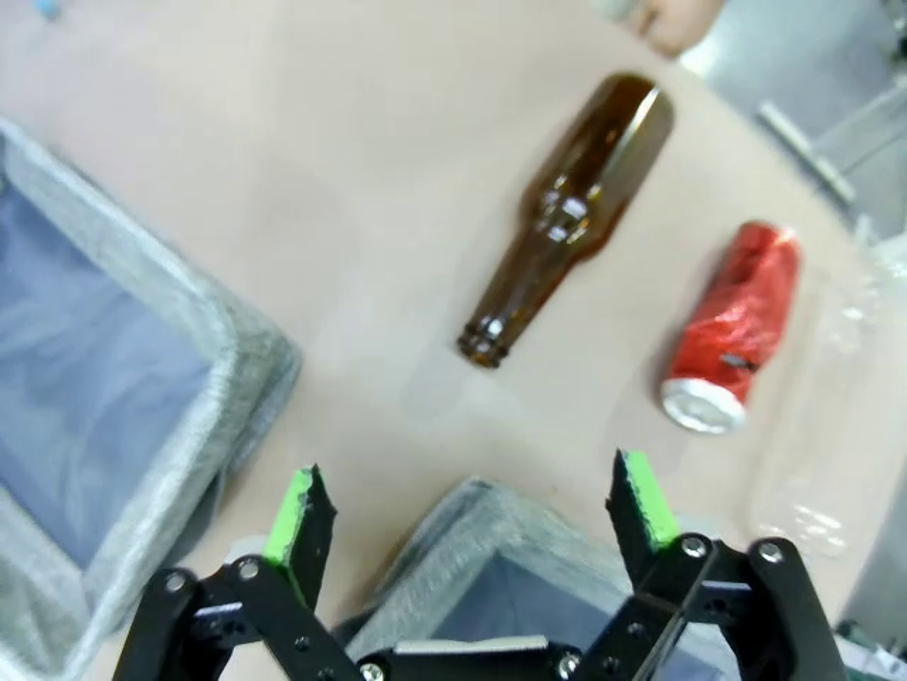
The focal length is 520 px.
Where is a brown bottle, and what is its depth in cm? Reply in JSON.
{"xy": [567, 213], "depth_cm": 25.1}
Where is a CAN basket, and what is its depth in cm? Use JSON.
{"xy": [441, 536], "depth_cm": 24.7}
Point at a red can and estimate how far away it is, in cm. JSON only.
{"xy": [730, 327], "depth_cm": 25.9}
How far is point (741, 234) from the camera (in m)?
0.286
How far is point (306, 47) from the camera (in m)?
0.288
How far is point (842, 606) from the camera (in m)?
0.304
